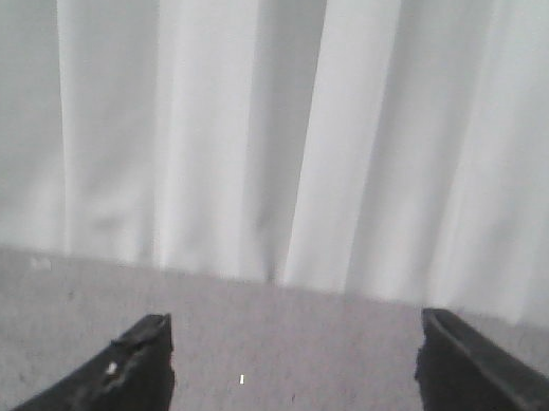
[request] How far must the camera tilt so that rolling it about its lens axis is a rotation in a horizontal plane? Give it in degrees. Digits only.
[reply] 71
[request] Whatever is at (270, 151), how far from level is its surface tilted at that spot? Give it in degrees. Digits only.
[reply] 87
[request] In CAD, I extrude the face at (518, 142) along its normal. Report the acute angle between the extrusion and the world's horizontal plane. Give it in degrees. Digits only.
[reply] 3
